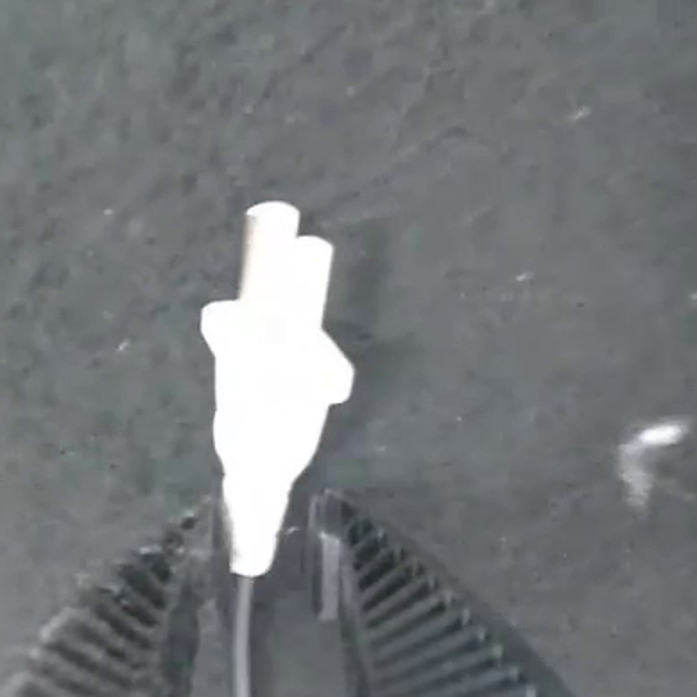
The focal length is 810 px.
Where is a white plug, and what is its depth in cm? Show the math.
Pixel: (282, 371)
Edge pixels: (216, 394), (351, 379)
Span in the image = sqrt((351 - 216)^2 + (394 - 379)^2) = 136 px
True span ≈ 1.9 cm
Depth = focal length * true span / span in the image = 810 * 1.9 / 136 = 11.3 cm
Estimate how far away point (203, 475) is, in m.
0.126
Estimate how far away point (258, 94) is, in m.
0.105
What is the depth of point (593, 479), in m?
0.130
